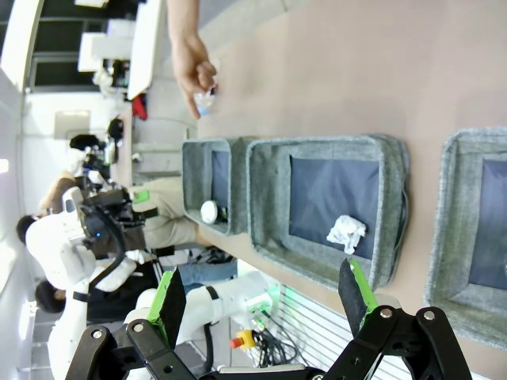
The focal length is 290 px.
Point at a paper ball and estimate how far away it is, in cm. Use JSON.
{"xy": [346, 231], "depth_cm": 43.3}
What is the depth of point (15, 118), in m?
4.083
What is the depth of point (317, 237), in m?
0.524
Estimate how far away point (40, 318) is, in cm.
348.1
